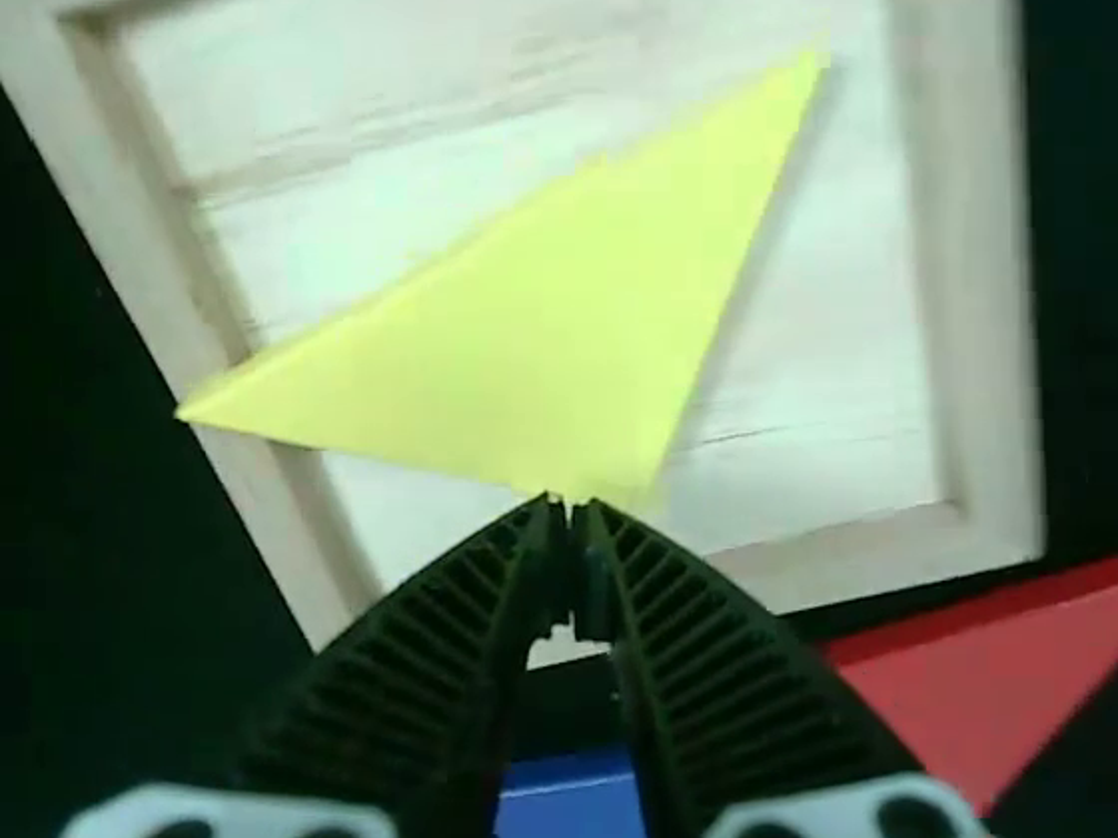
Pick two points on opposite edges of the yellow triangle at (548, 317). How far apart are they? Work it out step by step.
Real span ≈ 4.8 cm
Edge pixels: (493, 222), (647, 488)
Apparent span = √((647 − 493)² + (488 − 222)²) = 307 px
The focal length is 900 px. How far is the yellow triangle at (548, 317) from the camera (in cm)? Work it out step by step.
Depth = focal length × real span ÷ apparent span = 900 × 4.8 ÷ 307 = 14.1 cm
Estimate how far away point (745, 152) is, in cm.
12.3
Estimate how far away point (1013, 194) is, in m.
0.125
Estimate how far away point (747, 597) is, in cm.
10.5
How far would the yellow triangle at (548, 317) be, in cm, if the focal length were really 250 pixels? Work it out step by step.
Depth = focal length × real span ÷ apparent span = 250 × 4.8 ÷ 307 = 3.9 cm
